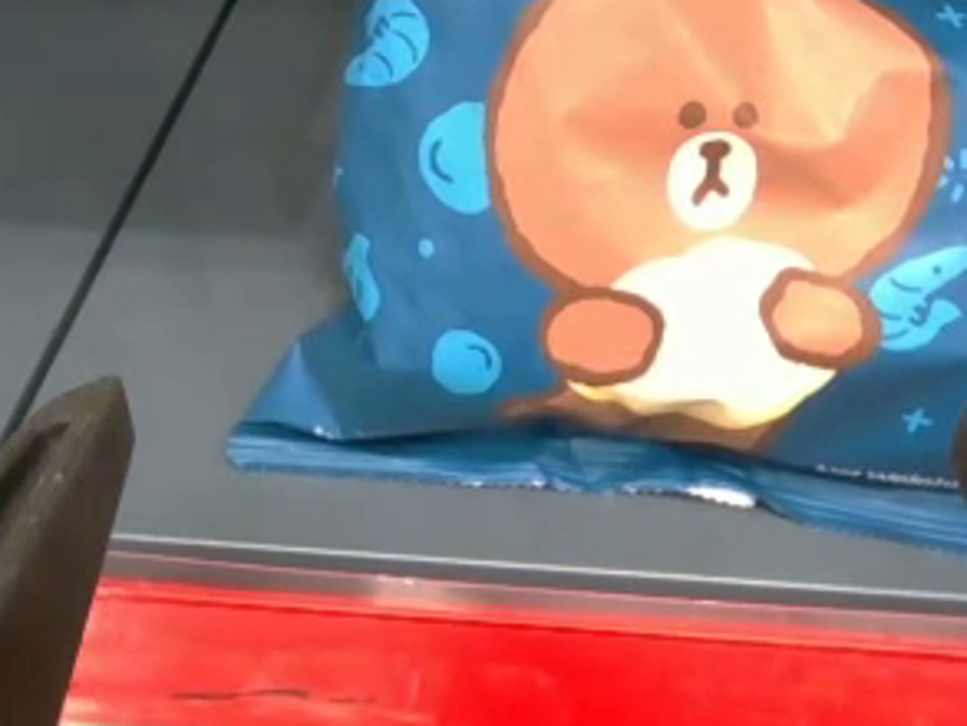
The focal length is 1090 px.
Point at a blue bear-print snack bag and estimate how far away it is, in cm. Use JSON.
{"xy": [747, 77], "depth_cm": 17.2}
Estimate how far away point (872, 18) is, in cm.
17.3
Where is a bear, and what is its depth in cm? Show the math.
Location: (717, 136)
Edges: (490, 130), (916, 222)
Size in pixels = sqrt((916 - 490)^2 + (222 - 130)^2) = 436 px
True size ≈ 7.2 cm
Distance from the camera = focal length * true size / size in pixels = 1090 * 7.2 / 436 = 18.0 cm
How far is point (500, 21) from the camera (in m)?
0.174
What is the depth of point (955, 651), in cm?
20.6
